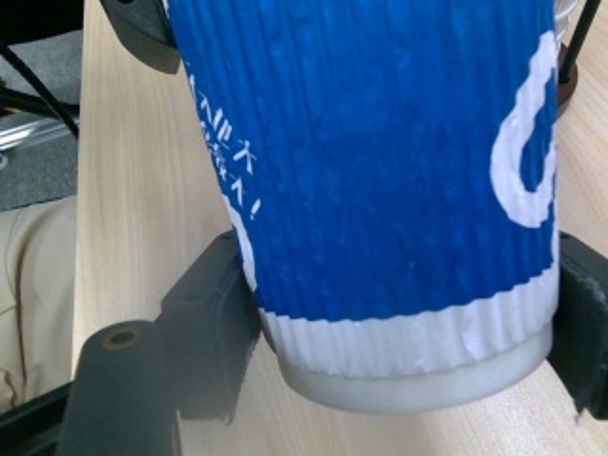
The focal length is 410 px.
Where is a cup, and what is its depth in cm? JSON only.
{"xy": [377, 109], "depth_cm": 5.6}
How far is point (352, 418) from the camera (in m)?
0.17
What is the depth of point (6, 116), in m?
1.35
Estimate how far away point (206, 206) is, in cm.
22.7
